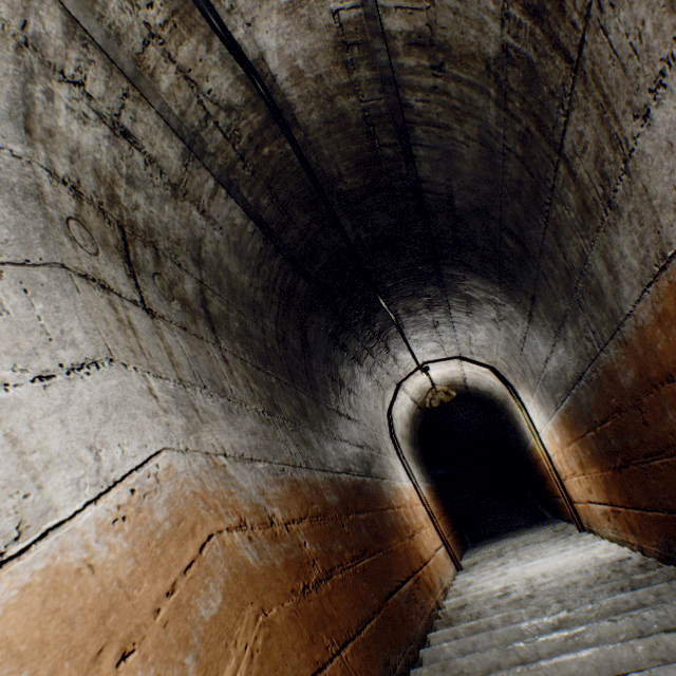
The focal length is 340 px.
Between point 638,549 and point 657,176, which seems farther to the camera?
point 638,549

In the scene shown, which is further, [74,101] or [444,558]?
[444,558]

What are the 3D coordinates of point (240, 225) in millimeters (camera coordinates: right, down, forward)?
(-504, -581, 1745)

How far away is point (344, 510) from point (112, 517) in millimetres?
1598

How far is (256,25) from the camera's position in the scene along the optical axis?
4.07ft

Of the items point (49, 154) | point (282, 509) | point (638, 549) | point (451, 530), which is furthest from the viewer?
point (451, 530)

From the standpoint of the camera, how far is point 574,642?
174 cm

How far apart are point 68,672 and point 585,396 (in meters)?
2.67

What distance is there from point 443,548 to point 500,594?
5.37ft

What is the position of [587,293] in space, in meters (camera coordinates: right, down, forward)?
(1.19, -0.21, 1.61)

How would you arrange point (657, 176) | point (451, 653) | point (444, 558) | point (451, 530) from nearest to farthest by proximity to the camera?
point (657, 176) < point (451, 653) < point (444, 558) < point (451, 530)

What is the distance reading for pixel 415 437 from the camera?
6207 mm

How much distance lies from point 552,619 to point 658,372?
1.69 m

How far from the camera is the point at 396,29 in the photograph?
4.14 ft

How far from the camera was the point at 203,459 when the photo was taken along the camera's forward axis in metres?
1.26

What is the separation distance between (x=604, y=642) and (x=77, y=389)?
2581 millimetres

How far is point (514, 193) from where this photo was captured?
167cm

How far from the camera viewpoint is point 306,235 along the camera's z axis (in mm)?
2055

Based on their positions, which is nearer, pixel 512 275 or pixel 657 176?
pixel 657 176

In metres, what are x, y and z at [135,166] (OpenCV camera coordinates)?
(-0.78, -0.66, 1.30)

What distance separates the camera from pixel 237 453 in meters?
1.46

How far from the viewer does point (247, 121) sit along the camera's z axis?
1.47 meters

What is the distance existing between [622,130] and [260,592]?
1.92 m
